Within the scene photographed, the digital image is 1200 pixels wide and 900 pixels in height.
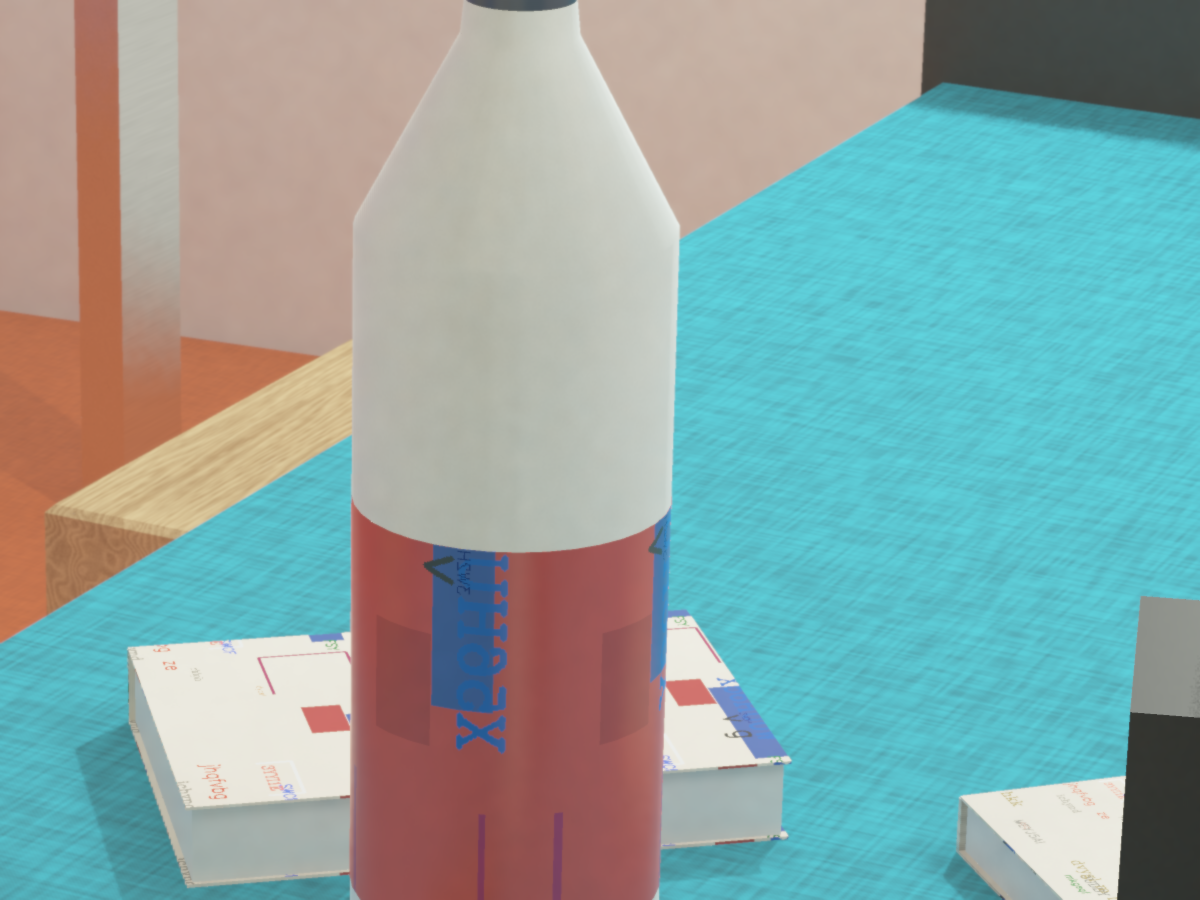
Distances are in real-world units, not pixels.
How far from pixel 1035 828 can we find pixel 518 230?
0.301m

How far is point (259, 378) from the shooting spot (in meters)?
3.838

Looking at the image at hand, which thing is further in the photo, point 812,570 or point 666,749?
point 812,570

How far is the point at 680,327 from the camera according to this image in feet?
6.036

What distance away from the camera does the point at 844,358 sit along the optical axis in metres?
1.806

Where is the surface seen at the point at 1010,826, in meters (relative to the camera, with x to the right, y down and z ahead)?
(0.125, 0.115, 1.323)

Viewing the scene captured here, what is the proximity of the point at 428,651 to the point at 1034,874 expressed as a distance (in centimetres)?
23.1

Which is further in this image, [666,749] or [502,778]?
[666,749]

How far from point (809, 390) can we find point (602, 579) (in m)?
0.610

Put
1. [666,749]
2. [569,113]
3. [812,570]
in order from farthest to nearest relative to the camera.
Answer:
[812,570] → [666,749] → [569,113]

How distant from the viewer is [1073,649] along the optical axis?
4.953ft

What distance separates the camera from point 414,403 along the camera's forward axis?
1.148m

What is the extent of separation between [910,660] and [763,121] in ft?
7.252

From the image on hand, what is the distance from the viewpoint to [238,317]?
3918mm

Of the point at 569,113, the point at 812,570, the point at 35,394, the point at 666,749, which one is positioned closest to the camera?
the point at 569,113

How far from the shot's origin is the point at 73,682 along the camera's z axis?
4.793 ft

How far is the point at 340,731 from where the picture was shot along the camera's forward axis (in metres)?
1.360

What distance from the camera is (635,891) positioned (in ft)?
3.965

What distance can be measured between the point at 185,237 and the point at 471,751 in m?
2.772

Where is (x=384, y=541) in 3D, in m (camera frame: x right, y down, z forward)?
(-0.058, 0.025, 1.169)

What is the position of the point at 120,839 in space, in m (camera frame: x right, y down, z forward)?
(-0.148, 0.121, 1.344)

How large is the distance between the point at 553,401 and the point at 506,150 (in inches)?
2.64
